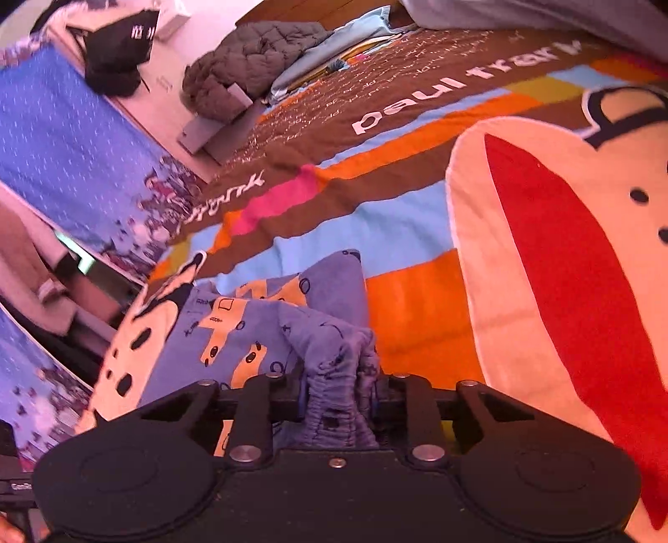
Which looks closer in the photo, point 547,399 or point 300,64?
point 547,399

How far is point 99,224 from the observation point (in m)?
0.804

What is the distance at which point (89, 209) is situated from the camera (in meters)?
0.777

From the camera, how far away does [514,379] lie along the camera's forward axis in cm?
12.2

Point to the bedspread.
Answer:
[418, 234]

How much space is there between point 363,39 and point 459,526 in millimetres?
1514

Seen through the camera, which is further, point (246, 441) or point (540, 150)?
point (540, 150)

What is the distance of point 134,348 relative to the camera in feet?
1.170

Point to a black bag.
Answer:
(121, 46)

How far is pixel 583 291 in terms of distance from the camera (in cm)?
12.1

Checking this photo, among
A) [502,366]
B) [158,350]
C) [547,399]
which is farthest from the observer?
[158,350]

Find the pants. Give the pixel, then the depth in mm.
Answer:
(251, 318), 173 mm

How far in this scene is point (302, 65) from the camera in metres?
1.154

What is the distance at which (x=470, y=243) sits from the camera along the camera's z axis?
18.4 cm

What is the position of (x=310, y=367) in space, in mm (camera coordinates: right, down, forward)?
(-11, 30, 116)

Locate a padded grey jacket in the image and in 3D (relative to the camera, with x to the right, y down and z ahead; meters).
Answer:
(251,63), at (-0.394, -1.009, 1.096)

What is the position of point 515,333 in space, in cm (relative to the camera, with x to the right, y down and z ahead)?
(8.7, 2.3, 13.5)

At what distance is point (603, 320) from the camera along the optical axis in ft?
0.351

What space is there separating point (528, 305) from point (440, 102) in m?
0.314

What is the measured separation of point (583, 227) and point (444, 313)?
4.04 inches

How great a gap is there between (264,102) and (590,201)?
1.480m
